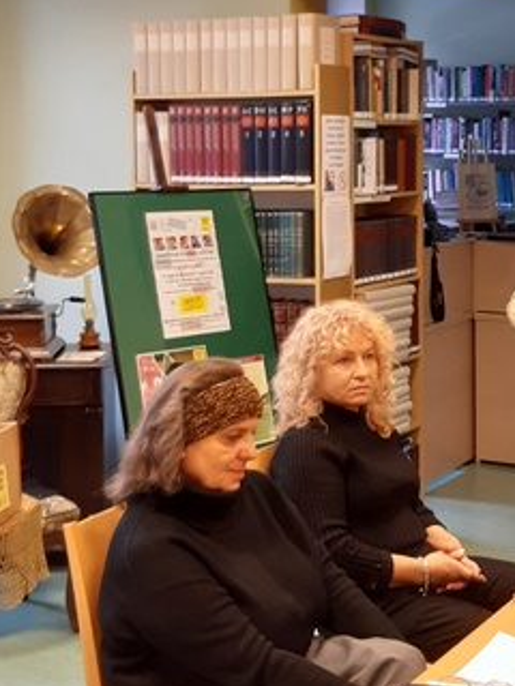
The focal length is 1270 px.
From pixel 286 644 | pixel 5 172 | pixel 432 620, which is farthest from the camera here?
pixel 5 172

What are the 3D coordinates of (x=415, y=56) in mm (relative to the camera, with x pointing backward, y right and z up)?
(-5364, 679, 1235)

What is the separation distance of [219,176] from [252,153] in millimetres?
193

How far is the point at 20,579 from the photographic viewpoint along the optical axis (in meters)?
3.86

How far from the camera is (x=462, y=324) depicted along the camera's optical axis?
6.27 metres

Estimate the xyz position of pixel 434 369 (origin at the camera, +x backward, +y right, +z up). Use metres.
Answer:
(-6.06, 0.84, -0.12)

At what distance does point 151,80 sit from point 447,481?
2465mm

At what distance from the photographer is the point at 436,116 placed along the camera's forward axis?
9.22 meters

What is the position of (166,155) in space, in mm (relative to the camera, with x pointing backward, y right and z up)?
(-5096, -366, 756)

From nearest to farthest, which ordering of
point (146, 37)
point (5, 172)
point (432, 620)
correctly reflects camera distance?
point (432, 620) < point (146, 37) < point (5, 172)

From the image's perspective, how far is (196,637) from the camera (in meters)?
2.33

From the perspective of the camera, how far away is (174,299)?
14.5 feet

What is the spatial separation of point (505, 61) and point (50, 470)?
496 centimetres

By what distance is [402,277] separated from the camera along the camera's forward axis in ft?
17.6

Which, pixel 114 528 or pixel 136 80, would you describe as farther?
pixel 136 80

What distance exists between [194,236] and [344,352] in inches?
61.7

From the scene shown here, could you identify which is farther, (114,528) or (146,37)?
(146,37)

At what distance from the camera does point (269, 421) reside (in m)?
4.63

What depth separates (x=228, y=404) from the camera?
248 centimetres

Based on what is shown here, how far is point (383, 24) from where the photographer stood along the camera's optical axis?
5.11 metres

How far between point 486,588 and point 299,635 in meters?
0.78

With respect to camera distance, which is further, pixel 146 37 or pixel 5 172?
pixel 5 172

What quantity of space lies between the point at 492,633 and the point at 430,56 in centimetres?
757
